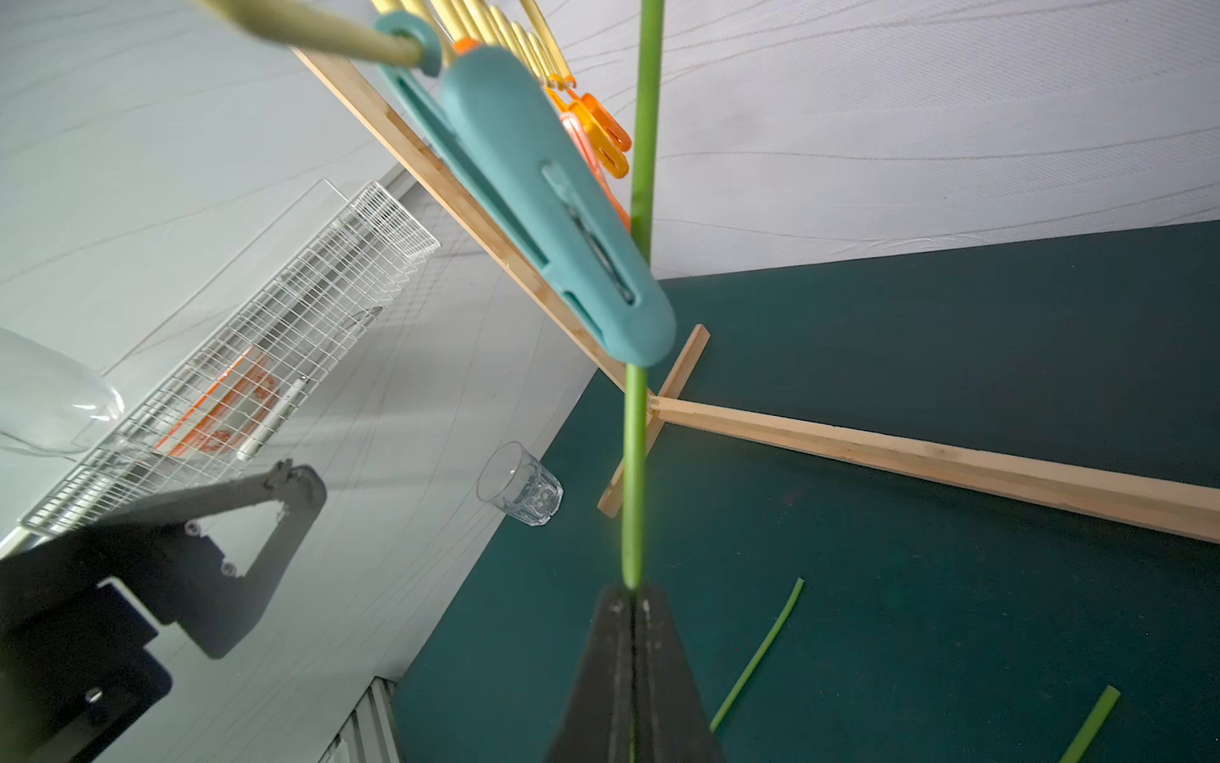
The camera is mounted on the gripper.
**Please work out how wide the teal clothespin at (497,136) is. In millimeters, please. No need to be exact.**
Roughly 17 mm.

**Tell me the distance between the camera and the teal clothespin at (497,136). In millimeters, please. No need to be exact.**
Roughly 63 mm.

